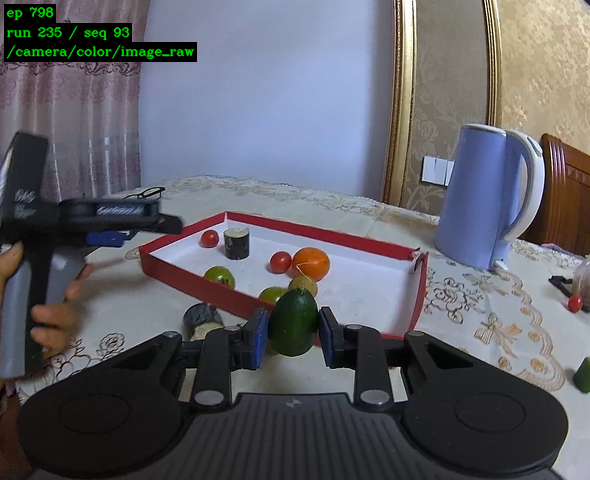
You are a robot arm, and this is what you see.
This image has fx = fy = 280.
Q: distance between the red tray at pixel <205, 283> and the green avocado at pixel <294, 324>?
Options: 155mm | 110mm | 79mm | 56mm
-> 155mm
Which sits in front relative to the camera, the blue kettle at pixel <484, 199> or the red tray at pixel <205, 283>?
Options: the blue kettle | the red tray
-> the red tray
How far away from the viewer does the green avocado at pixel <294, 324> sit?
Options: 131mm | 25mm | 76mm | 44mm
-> 131mm
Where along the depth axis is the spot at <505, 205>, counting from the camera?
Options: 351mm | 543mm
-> 351mm
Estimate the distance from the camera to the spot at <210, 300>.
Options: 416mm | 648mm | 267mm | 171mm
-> 267mm
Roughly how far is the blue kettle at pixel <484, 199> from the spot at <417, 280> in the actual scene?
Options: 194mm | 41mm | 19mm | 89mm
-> 194mm
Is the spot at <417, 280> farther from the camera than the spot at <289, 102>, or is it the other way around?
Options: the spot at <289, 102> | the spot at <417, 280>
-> the spot at <289, 102>
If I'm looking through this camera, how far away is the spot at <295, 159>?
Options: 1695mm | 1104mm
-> 1104mm
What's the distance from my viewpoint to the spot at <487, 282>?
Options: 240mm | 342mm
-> 342mm
